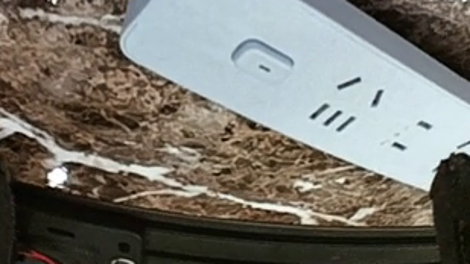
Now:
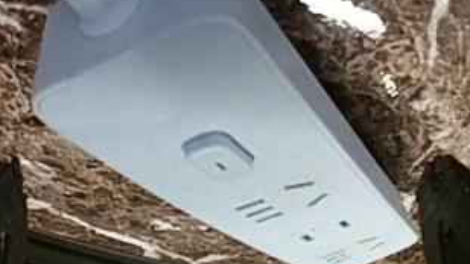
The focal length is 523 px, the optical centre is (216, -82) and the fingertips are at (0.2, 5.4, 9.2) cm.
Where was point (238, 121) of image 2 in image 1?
[258, 26]
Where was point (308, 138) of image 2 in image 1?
[320, 31]
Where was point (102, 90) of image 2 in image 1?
[156, 23]
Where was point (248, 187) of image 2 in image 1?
[305, 91]
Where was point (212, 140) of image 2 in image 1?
[247, 46]
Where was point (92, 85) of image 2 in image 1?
[148, 21]
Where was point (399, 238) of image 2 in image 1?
out of view
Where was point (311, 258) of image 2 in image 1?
[419, 172]
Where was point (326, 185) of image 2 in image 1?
[374, 80]
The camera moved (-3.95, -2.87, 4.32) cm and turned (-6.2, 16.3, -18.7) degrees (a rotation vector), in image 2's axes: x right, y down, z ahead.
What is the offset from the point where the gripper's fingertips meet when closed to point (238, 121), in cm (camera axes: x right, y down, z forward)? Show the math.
Same point in image 1: (258, 26)
Lens distortion: noticeable, but triangulation still works here
Corrected for the turn = (258, 26) rotated by (6.2, -16.3, 18.7) degrees = (82, -46)
Shift in y = -46 - 121 = -167 px
Pixels from centre = -46 - (-82) = 36 px
Depth = (focal length * move down - pixels from centre * move ahead) / shift = (523 * (-2.87) - 36 * 4.32) / (-167) = (-1501.01 - 155.52) / (-167) = -1656.53 / (-167) = 9.9 cm
Right of the camera: about 0.4 cm
Down from the camera: about 4.1 cm
From the fingertips = (right, down, depth) - fingertips = (0.4, 4.1, 9.9) - (0.2, 5.4, 9.2) = (0.2, -1.3, 0.7) cm
Between the fingers? maybe
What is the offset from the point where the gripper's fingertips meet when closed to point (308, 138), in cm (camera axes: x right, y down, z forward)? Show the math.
Same point in image 1: (320, 31)
Lens distortion: noticeable, but triangulation still works here
Corrected for the turn = (320, 31) rotated by (6.2, -16.3, 18.7) degrees = (140, -24)
Shift in x = 140 - 308 = -168 px
Pixels from centre = 140 - 216 = -76 px
Depth = (focal length * move right - pixels from centre * move ahead) / shift = (523 * (-3.95) - (-76) * 4.32) / (-168) = (-2065.85 - (-328.32)) / (-168) = -1737.53 / (-168) = 10.3 cm
Right of the camera: about 1.9 cm
Down from the camera: about 4.7 cm
From the fingertips = (right, down, depth) - fingertips = (1.9, 4.7, 10.3) - (0.2, 5.4, 9.2) = (1.7, -0.7, 1.1) cm
Between the fingers? maybe
